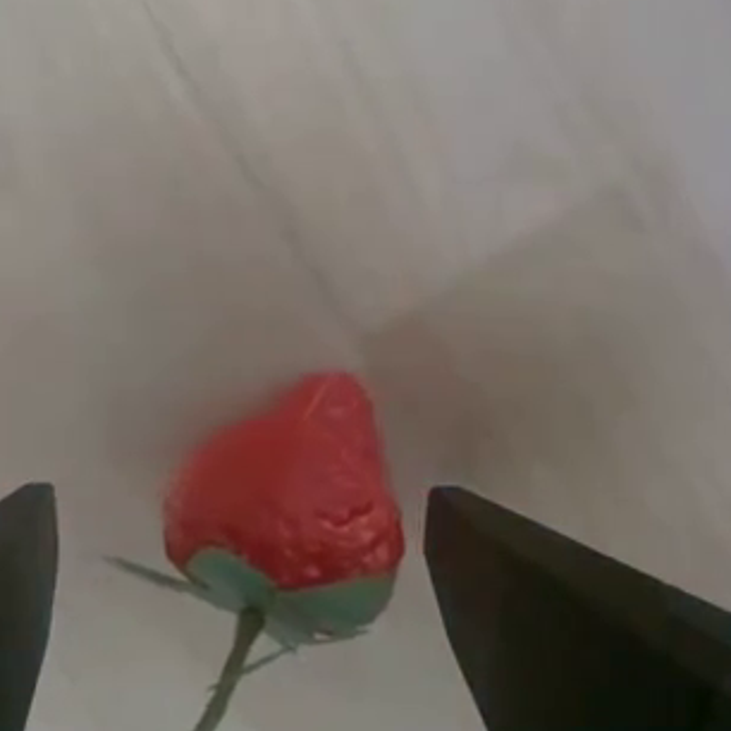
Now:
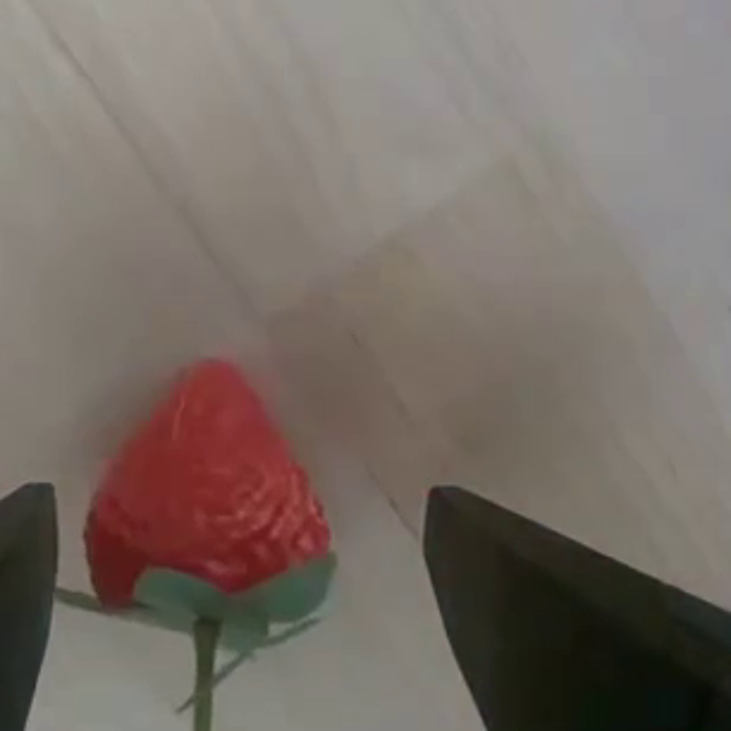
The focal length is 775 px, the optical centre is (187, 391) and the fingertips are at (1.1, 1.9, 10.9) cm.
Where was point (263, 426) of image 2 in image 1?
[362, 437]
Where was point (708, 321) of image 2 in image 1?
out of view
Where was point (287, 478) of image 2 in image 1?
[374, 488]
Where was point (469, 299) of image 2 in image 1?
[563, 325]
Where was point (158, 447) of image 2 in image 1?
[247, 451]
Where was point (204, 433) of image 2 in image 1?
[303, 440]
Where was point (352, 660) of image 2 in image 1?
[405, 660]
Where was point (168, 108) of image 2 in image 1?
[273, 121]
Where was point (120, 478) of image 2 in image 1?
[207, 479]
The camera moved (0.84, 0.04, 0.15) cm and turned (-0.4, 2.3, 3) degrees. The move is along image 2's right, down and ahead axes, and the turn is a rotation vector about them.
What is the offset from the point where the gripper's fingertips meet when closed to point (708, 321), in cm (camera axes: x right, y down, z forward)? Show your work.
In image 1: out of view, so can't triangulate
Depth by eye ≈ 10.9 cm
Right of the camera = (x - centre x) × depth / focal length = (708 - 187) × 10.9 / 775 = 7.3 cm
Down from the camera = (y - centre y) × depth / focal length = (321 - 391) × 10.9 / 775 = -1.0 cm
From the fingertips = (right, down, depth) - fingertips = (7.3, -1.0, 10.9) - (1.1, 1.9, 10.9) = (6.2, -2.9, 0.0) cm
Between the fingers? no
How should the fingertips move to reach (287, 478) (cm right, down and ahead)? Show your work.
In image 1: (374, 488)
Lens distortion: small
Corrected for the turn = (374, 488) rotated by (0.4, -2.3, -3) degrees = (346, 473)
Shift in x = 346 - 287 = 59 px
Pixels from centre = 346 - 187 = 159 px
Depth = (focal length × move right - pixels from centre × move ahead) / shift = (775 × 0.84 - 159 × 0.15) / 59 = (651 - 23.85) / 59 = 627.15 / 59 = 10.6 cm
Right of the camera = (x - centre x) × depth / focal length = (287 - 187) × 10.6 / 775 = 1.4 cm
Down from the camera = (y - centre y) × depth / focal length = (478 - 391) × 10.6 / 775 = 1.2 cm
From the fingertips = (right, down, depth) - fingertips = (1.4, 1.2, 10.6) - (1.1, 1.9, 10.9) = (0.3, -0.7, -0.3) cm
Between the fingers? yes
